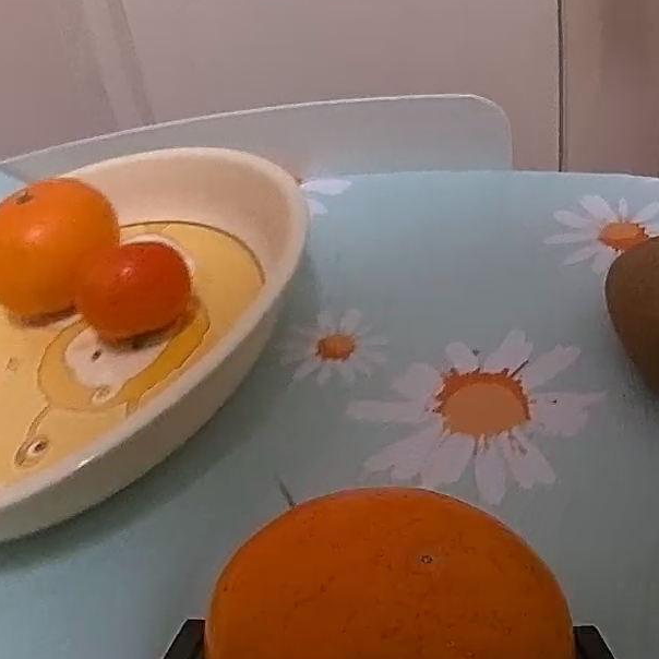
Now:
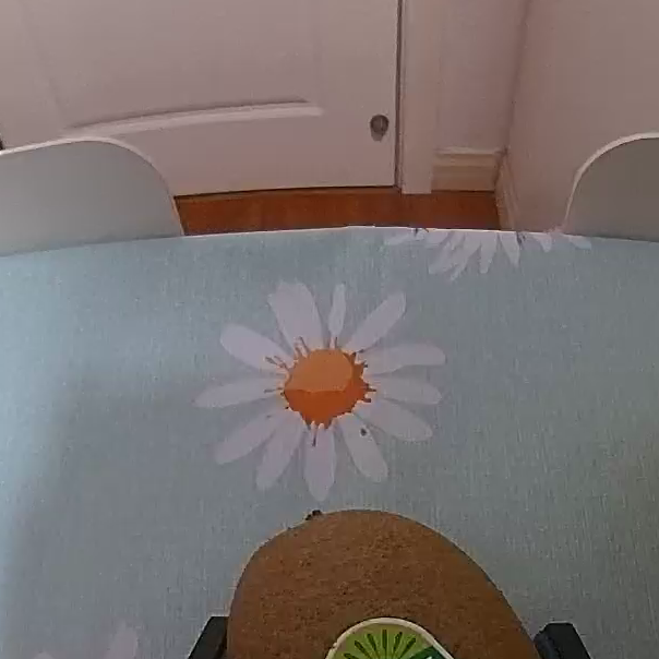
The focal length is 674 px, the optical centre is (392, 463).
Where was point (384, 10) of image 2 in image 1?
[547, 143]
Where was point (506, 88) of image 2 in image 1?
hidden
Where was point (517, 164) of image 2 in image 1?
hidden
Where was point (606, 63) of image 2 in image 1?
out of view
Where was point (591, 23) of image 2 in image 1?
out of view
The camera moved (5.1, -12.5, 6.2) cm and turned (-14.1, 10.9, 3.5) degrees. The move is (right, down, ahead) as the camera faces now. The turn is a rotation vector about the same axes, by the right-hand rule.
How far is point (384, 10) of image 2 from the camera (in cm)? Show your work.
Same point in image 1: (547, 143)
Lens distortion: too large to triangulate
Depth by eye ≈ 86.1 cm
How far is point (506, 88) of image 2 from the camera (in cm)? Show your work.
Same point in image 1: hidden, so can't triangulate
Depth by eye ≈ 100.5 cm
